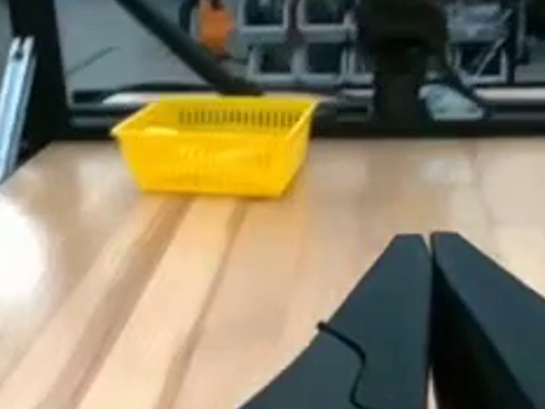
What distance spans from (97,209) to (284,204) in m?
0.15

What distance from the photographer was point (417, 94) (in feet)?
2.42

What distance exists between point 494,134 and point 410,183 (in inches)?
6.01

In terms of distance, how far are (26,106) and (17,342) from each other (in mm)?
382

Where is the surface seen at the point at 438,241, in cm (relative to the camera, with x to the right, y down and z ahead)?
(2.3, 0.5, 10.2)

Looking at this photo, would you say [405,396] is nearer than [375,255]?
Yes

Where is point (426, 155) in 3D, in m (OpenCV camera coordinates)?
(0.147, -0.047, 0.701)

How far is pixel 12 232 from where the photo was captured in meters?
0.59

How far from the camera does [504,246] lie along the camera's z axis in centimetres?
52.1

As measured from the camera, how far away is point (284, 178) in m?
0.61

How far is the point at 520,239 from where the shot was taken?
52.7cm

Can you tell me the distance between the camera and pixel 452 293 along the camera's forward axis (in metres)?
0.08

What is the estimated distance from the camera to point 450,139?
73.9cm

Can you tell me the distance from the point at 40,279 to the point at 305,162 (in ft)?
0.89

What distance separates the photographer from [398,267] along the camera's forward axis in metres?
0.09

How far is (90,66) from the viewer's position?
396.7 cm

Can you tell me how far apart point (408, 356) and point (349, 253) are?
46.0cm

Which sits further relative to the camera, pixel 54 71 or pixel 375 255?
pixel 54 71

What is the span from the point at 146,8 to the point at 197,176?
0.20 metres

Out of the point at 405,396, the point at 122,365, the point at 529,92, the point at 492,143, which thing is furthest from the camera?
the point at 529,92

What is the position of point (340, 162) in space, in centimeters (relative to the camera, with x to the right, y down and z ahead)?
(6.4, -4.0, 69.5)

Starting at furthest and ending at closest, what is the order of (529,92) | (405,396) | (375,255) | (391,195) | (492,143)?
1. (529,92)
2. (492,143)
3. (391,195)
4. (375,255)
5. (405,396)

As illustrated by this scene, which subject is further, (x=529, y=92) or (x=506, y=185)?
(x=529, y=92)
